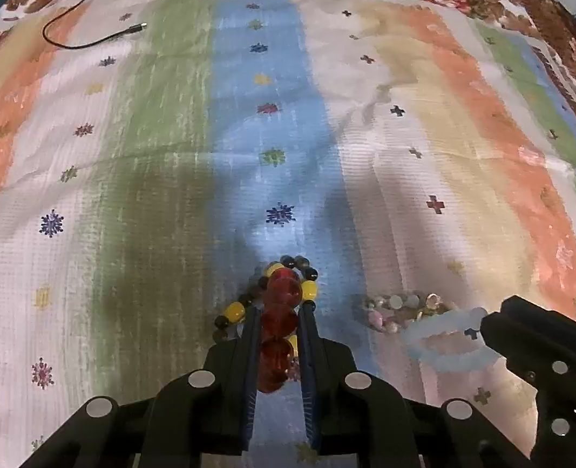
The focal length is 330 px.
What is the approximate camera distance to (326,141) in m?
0.296

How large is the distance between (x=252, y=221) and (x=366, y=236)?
0.090 metres

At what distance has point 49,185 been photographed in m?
0.237

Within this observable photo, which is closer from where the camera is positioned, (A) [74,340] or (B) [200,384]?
(B) [200,384]

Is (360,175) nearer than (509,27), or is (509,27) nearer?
(360,175)

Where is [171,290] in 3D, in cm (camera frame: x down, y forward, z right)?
(3.9, 21.9, -8.1)

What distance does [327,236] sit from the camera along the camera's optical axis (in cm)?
25.5

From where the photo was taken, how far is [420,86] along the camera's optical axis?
357mm

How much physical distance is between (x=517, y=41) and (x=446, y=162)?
57.2cm

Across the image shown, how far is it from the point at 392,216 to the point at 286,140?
0.378 feet

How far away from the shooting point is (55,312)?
19.3 cm

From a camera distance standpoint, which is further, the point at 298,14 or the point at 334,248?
the point at 298,14

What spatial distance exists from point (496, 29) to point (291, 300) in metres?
0.785

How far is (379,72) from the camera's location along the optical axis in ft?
1.197

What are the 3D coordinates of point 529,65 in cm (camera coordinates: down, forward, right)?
(-35.7, 49.4, 51.2)

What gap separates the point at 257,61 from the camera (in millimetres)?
343

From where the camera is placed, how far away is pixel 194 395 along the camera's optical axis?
0.224 ft

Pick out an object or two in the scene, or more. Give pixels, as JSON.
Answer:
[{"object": "pale blue bracelet", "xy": [445, 345]}, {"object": "red bead bracelet", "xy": [279, 321]}, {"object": "black cable", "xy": [135, 29]}]
